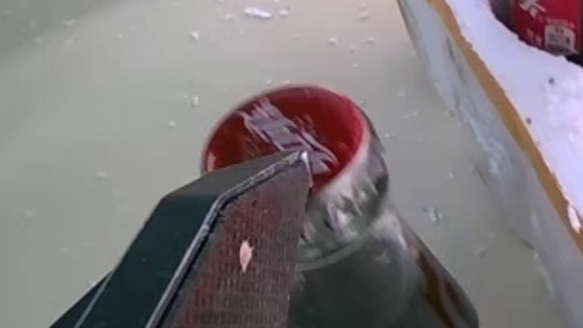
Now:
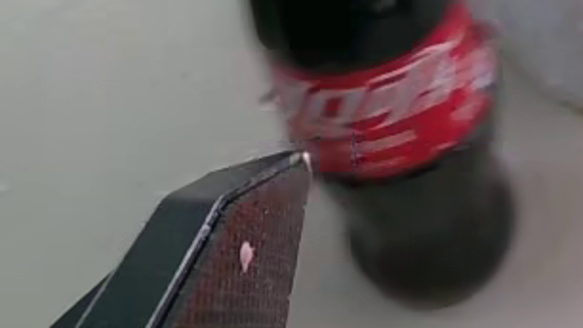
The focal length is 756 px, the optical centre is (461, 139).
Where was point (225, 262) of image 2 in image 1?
on the gripper
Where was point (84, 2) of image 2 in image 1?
[197, 105]
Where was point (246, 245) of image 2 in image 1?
on the gripper
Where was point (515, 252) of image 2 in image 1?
out of view
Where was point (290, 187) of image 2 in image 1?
on the gripper
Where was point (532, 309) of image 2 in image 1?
out of view
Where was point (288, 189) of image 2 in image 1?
on the gripper
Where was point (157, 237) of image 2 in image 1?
on the gripper
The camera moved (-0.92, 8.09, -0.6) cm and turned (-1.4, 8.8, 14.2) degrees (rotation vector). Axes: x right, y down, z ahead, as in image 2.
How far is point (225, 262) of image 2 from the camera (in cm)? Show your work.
In image 1: it moves with the camera, so can't triangulate
Depth ≈ 7.2 cm
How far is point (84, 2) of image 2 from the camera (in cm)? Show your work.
In image 1: (197, 105)
Lens distortion: small
Corrected for the turn = (197, 105) rotated by (1.4, -8.8, -14.2) degrees = (57, 169)
Shift in y = 169 - 2 = 167 px
Pixels from centre = 169 - 139 = 30 px
Depth = (focal length * move down - pixels from centre * move ahead) / shift = (756 * 8.09 - 30 * (-0.6)) / 167 = (6116.04 - (-18)) / 167 = 6134.04 / 167 = 36.7 cm
